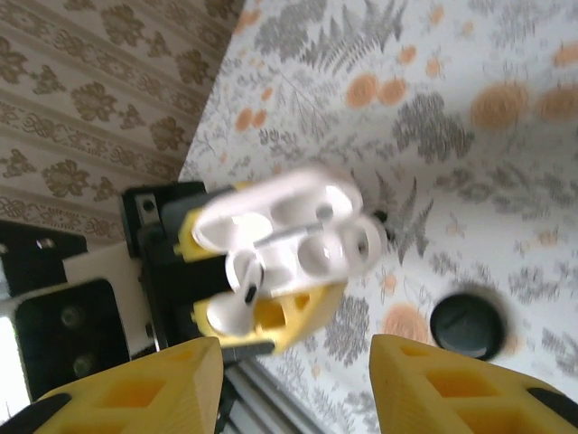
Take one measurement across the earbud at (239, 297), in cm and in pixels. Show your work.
Real span ≈ 1.4 cm
Edges: (218, 293), (256, 301)
Span in the image = √((256 − 218)² + (301 − 293)²) = 39 px
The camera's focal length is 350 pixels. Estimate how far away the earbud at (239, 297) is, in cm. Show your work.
Depth = focal length × real span / span in the image = 350 × 1.4 / 39 = 12.6 cm
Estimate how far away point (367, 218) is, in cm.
11.7
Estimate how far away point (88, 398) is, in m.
0.062
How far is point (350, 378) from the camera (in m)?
0.310
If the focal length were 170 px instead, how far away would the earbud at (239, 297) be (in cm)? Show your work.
Depth = focal length × real span / span in the image = 170 × 1.4 / 39 = 6.1 cm
